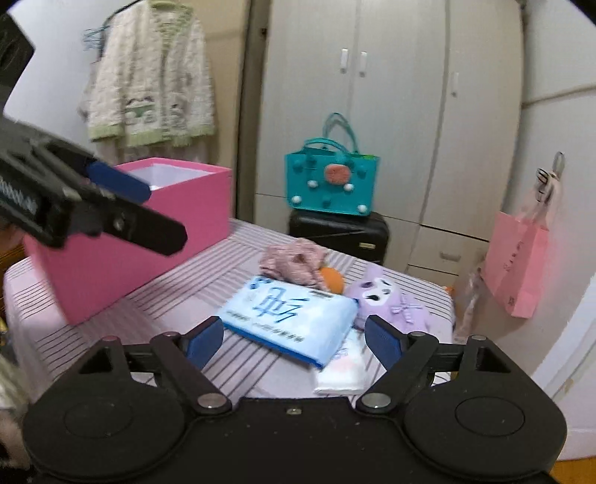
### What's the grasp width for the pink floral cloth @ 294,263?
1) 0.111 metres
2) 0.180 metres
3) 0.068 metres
3)

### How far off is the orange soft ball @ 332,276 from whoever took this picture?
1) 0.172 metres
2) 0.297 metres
2)

